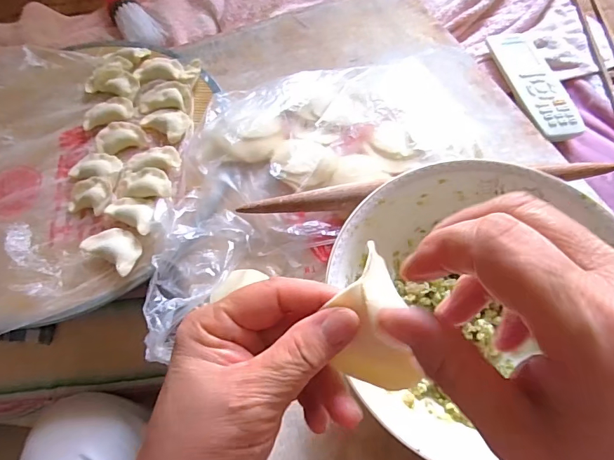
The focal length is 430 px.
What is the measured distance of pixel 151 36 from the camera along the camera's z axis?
55.9 centimetres

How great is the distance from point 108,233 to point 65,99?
21.2cm

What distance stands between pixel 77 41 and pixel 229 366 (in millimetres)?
551

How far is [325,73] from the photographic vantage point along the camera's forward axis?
1.533ft

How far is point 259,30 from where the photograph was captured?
0.549 metres

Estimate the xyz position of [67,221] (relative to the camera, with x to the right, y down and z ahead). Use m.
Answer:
(-0.236, -0.009, 0.423)

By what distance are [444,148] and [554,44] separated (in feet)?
0.854

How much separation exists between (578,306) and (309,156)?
0.324m

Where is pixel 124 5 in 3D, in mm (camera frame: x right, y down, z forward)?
(-247, -303, 581)

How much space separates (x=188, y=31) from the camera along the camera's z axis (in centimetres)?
58.2

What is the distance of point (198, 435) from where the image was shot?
0.169 metres

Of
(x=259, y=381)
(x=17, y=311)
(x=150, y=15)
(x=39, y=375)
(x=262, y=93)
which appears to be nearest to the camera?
(x=259, y=381)

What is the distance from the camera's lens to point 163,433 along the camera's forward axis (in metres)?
0.173

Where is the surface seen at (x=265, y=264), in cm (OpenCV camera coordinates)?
(-3.7, 3.1, 38.7)

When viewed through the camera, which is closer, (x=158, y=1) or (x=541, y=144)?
(x=541, y=144)

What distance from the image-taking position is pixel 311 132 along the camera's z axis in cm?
43.8

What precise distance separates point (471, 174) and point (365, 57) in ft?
0.806

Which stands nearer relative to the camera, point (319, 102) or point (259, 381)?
point (259, 381)

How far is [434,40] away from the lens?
0.522 m

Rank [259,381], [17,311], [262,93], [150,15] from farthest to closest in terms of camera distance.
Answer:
[150,15], [262,93], [17,311], [259,381]

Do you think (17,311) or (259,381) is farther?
(17,311)

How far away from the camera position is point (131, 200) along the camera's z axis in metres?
0.418

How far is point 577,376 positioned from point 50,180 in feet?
1.588
